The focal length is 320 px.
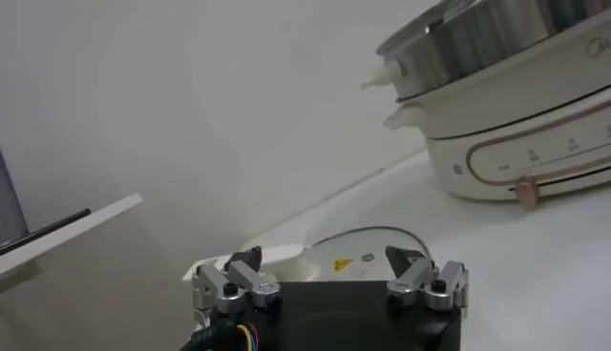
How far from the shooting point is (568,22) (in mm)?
233

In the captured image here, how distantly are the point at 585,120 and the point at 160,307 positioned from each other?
905mm

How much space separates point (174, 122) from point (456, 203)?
1.976 feet

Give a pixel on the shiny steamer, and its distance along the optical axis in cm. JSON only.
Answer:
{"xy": [496, 38], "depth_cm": 25.4}

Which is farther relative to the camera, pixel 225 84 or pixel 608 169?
pixel 225 84

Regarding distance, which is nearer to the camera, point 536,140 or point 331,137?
point 536,140

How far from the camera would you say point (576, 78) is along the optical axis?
241 mm

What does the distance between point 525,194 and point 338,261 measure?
19.9 cm

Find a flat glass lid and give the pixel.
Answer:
[368,248]

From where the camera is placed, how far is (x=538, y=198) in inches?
11.87

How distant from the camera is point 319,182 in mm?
729

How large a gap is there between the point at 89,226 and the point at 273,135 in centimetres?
39.6

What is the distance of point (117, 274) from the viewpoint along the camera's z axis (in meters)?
0.80

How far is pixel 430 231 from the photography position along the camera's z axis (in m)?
0.36

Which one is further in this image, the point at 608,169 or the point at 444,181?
the point at 444,181

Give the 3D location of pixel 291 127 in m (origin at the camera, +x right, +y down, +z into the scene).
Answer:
(-0.031, -0.119, 0.705)

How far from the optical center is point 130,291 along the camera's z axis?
805 millimetres

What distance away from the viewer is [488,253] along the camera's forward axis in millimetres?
272

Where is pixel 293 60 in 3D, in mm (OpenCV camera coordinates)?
(-26, -258, 676)
